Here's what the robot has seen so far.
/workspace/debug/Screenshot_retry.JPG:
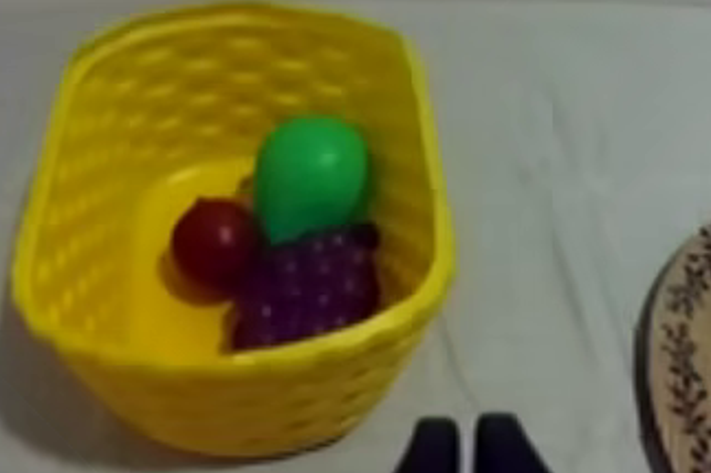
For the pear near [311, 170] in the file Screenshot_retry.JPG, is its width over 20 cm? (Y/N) N
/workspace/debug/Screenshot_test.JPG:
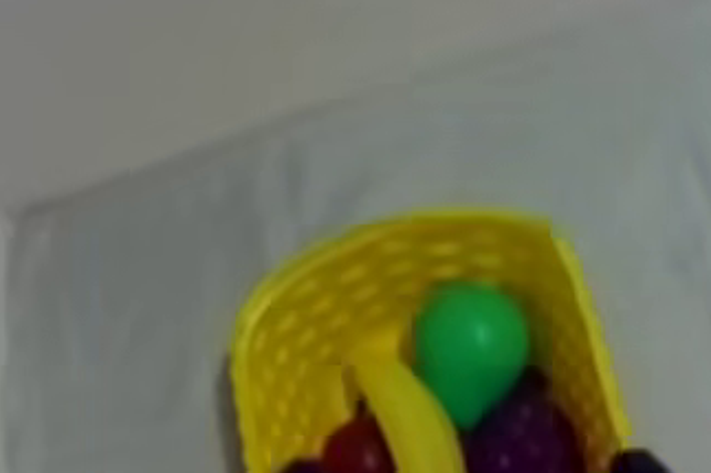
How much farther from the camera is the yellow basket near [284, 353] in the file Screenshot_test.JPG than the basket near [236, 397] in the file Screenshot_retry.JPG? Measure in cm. 15.0
